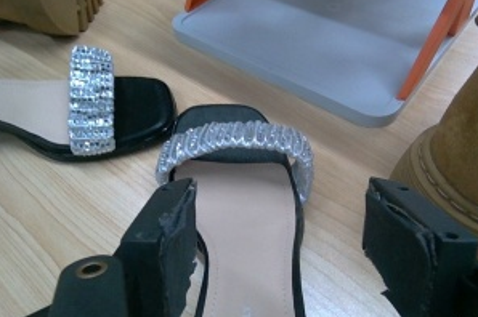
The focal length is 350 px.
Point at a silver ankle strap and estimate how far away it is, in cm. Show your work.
Position in the image: (92, 77)
Edges: (69, 101), (112, 100)
Apparent span = √((112 - 69)² + (101 - 100)²) = 43 px
Physical span ≈ 2.9 cm
Depth = focal length · physical span / apparent span = 350 · 2.9 / 43 = 23.6 cm
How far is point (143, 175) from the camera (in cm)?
25.4
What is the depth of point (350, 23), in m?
0.344
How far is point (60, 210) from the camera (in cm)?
24.0
